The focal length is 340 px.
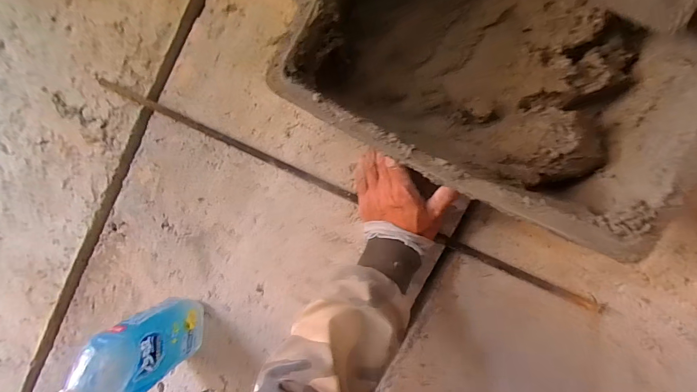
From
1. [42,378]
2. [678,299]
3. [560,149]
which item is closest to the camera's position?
[560,149]

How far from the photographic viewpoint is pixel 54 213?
58.2cm

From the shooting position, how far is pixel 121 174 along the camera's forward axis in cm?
56.0

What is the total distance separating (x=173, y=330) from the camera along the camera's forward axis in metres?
0.469

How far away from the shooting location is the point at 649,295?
0.437 metres

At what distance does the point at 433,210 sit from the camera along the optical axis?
1.370 feet

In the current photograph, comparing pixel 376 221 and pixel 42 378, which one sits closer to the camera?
pixel 376 221

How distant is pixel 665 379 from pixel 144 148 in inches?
32.03

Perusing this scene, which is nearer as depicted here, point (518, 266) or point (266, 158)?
point (518, 266)

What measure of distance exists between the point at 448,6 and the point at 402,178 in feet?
0.829

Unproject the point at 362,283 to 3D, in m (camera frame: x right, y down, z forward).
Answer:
(0.016, 0.096, 0.373)

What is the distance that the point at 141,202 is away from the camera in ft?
1.805

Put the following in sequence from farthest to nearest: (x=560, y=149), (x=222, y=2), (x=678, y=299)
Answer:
(x=222, y=2) → (x=678, y=299) → (x=560, y=149)

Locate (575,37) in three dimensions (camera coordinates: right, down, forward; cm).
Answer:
(26.9, -18.8, 40.2)

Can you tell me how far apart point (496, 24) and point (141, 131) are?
55.6 cm

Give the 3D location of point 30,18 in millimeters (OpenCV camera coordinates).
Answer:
(-545, -304, 582)

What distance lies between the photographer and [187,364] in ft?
1.778

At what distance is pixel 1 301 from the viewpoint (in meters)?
0.603

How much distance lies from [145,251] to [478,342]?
533 mm

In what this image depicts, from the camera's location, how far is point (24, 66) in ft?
1.939

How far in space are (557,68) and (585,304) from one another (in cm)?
30.1

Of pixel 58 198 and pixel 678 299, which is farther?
pixel 58 198

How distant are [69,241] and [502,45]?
0.762 metres
